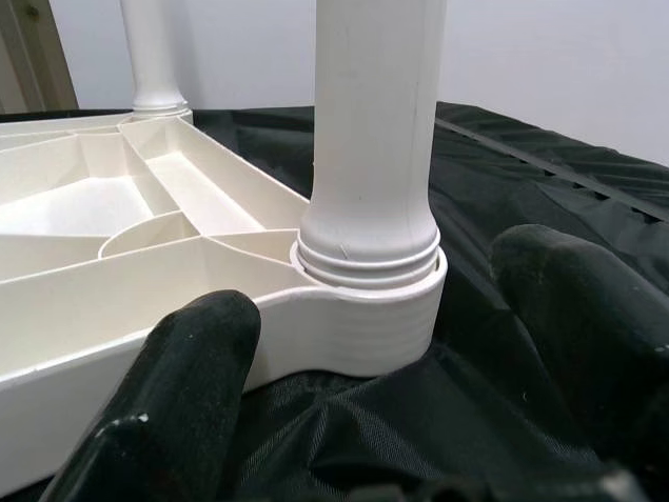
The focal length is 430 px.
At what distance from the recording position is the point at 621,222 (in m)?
0.243

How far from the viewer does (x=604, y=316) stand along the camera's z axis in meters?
0.064

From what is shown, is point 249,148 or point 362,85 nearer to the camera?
point 362,85

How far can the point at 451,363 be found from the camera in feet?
0.458

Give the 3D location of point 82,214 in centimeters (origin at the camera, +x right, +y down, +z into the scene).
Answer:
(-15.0, -2.2, 25.4)

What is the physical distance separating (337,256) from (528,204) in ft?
0.550

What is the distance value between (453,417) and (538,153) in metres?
0.340

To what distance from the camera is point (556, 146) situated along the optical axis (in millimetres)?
414

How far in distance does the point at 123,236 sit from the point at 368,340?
98 millimetres

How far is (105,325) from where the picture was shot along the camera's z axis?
5.37 inches

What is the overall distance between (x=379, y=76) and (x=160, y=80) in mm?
322

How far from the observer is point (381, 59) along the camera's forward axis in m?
0.099

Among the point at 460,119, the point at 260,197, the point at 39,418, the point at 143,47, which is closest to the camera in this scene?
the point at 39,418

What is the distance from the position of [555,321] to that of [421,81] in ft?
0.208

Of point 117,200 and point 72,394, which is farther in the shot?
point 117,200

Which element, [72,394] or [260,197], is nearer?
[72,394]

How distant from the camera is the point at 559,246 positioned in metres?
0.079

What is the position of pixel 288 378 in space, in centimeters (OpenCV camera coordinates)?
(-1.5, 4.1, 13.7)

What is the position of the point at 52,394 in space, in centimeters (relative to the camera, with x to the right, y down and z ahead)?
(-5.8, 2.9, 8.7)

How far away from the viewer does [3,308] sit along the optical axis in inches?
4.79

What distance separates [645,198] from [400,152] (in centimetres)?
25.9

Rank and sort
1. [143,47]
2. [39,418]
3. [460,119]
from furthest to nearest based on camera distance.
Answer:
[460,119], [143,47], [39,418]

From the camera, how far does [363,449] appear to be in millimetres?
106
